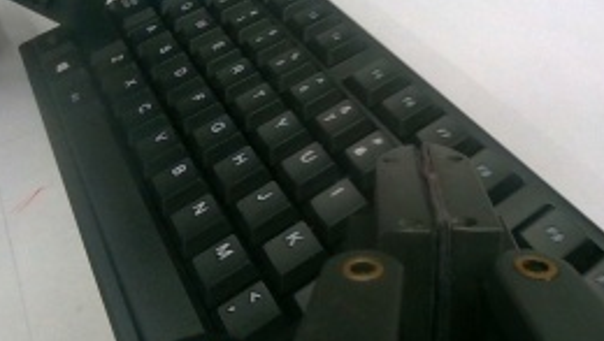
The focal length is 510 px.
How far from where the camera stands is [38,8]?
0.732ft

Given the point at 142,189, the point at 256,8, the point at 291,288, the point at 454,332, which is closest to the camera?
the point at 454,332

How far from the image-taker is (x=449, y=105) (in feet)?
0.553

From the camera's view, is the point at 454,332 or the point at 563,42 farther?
the point at 563,42

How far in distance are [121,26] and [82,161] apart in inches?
3.04

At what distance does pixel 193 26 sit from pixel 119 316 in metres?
0.127

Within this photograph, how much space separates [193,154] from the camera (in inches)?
7.32

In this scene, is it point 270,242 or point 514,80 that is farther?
point 514,80

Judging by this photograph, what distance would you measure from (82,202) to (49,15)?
9.2 cm

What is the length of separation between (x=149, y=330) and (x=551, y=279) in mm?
114

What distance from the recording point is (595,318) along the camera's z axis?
0.056 metres

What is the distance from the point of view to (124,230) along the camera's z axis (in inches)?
6.68

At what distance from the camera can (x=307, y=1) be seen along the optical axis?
0.221m

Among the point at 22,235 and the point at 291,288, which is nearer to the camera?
the point at 291,288

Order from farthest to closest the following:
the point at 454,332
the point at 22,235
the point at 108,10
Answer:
the point at 108,10 > the point at 22,235 > the point at 454,332

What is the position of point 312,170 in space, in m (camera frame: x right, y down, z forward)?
(0.004, 0.000, 0.163)

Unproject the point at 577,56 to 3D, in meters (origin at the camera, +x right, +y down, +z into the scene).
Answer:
(0.117, -0.048, 0.199)

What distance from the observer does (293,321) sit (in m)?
0.137

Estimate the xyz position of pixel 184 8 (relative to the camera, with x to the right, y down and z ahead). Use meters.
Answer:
(-0.052, -0.074, 0.236)

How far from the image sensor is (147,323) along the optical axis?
5.81 inches

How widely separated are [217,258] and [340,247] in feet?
0.119

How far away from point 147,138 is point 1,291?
0.070m

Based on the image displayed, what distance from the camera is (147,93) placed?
206 mm
